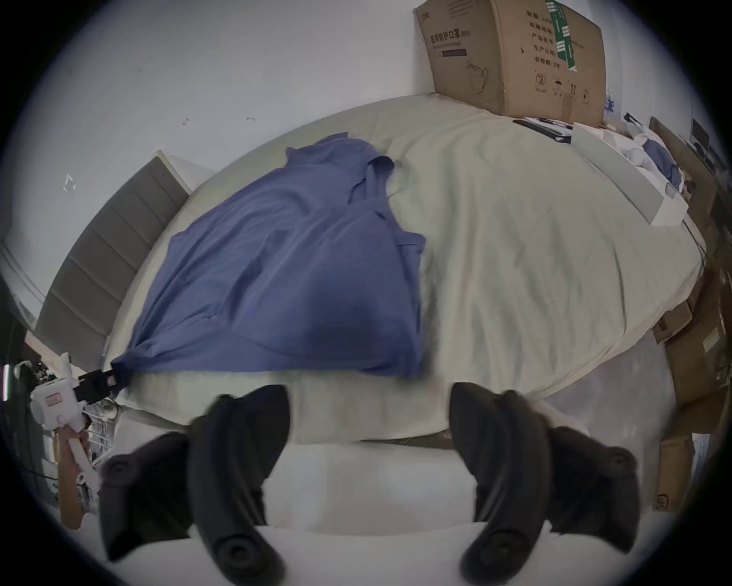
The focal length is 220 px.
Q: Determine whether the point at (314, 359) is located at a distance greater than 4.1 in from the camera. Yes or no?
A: Yes.
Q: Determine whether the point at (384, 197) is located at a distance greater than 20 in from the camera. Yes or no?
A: No.
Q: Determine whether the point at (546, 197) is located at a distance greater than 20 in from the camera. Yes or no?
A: No.
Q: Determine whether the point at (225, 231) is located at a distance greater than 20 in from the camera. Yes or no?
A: No.
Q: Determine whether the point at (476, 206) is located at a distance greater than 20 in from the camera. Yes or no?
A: No.
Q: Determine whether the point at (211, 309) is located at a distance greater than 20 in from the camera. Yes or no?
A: No.
